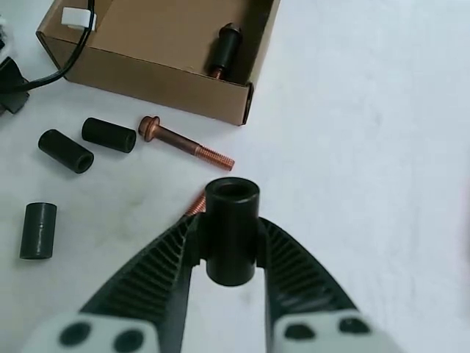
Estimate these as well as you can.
Quick question, how long is the black sleeve located at 233,220 in mm?
Answer:
44 mm.
Tell me the distance from the viewpoint to the black sleeve located at 233,220. In mm, please.
Answer:
121 mm.
how wide the black sleeve located at 233,220 is in mm?
Answer:
20 mm.
